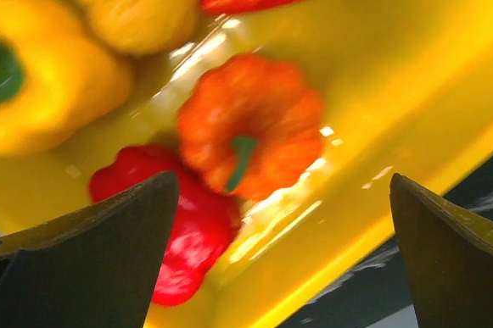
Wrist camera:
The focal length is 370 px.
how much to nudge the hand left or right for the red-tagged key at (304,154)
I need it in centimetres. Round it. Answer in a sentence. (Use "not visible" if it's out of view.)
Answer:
not visible
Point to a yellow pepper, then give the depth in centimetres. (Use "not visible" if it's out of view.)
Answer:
(25,76), 15 cm
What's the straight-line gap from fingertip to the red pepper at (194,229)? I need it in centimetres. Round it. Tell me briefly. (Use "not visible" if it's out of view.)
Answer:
7 cm.
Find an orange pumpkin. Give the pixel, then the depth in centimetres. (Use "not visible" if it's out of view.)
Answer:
(249,131), 19 cm
